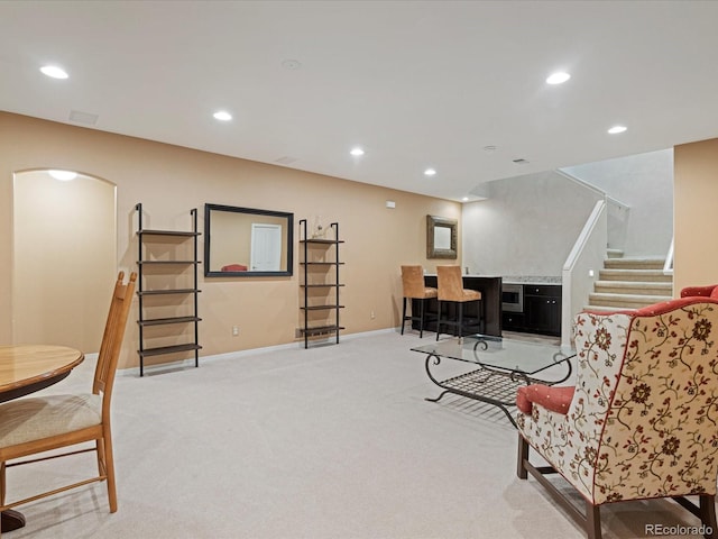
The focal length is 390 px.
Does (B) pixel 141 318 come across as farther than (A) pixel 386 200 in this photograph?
No

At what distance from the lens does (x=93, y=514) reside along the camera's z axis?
180 centimetres

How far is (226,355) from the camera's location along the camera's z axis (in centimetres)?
479

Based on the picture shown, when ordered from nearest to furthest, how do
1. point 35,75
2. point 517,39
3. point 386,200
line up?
point 517,39, point 35,75, point 386,200

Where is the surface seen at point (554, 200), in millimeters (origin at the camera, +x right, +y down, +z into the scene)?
(3572, -1259, 7141)

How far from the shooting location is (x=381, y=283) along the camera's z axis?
6691 millimetres

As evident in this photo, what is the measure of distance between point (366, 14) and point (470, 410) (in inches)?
111

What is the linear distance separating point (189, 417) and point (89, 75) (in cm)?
259

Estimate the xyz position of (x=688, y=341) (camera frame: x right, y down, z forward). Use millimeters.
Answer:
(1141, 251, 1356)

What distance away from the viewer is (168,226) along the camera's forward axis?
441cm

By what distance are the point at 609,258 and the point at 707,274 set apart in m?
2.57

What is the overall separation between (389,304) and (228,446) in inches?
180

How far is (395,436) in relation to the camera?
8.64 feet

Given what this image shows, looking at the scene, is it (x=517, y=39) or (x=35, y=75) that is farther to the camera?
(x=35, y=75)

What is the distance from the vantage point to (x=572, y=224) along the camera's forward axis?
6918 millimetres

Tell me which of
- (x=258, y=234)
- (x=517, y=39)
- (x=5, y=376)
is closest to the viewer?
(x=5, y=376)

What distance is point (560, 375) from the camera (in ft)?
13.1

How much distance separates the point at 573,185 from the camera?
6.89 metres

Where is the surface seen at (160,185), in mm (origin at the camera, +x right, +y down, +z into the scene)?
(-2209, -933, 4367)

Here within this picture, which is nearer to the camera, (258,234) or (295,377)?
(295,377)

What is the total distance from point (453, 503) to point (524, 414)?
57cm

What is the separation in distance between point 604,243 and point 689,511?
5.53 metres

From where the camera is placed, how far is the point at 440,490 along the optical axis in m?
2.00
